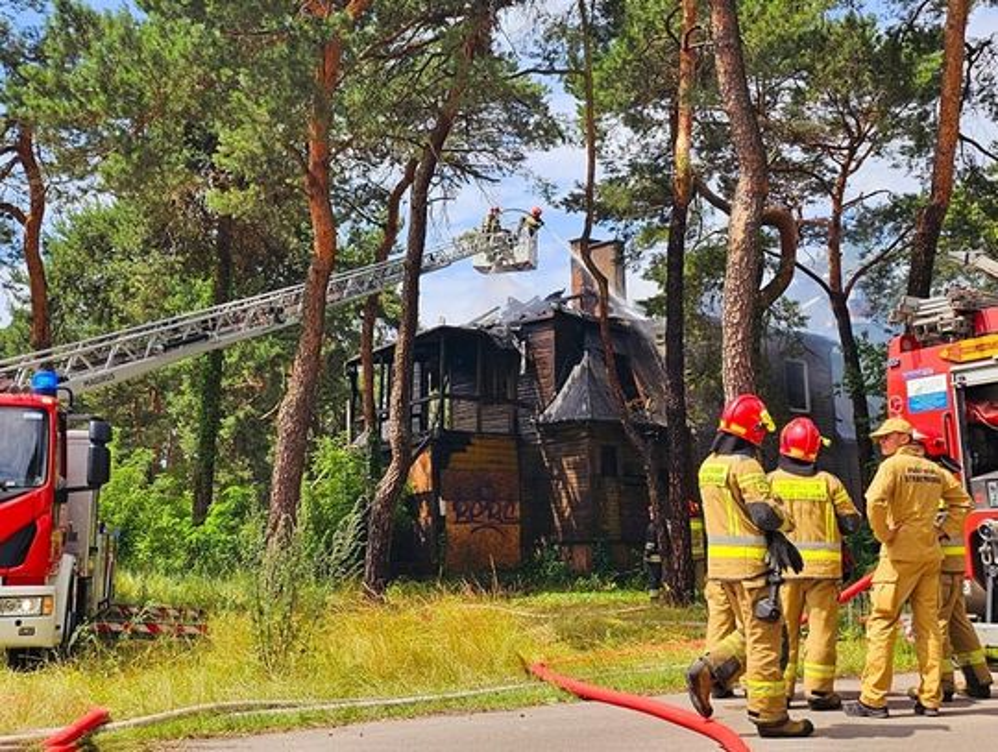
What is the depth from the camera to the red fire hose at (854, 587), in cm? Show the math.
Edge pixels: (838, 600), (872, 578)
True size parallel to the image plane ≈ 34.7 cm
Size in the image = √((872 - 838)² + (600 - 578)²) = 40 px
Focal length ≈ 1040 px
Distance from the camera = focal length · true size / size in the image = 1040 · 34.7 / 40 = 902.2 cm
